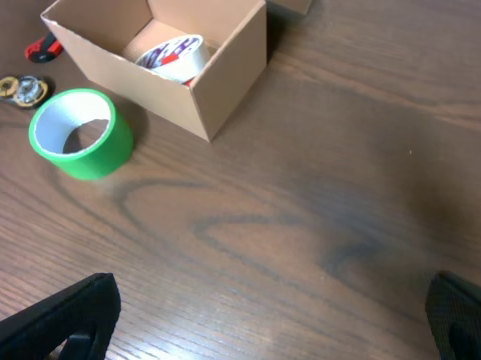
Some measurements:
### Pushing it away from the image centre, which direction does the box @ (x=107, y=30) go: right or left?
left

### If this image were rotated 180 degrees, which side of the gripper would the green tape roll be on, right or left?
right

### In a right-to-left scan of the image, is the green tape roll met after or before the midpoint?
after

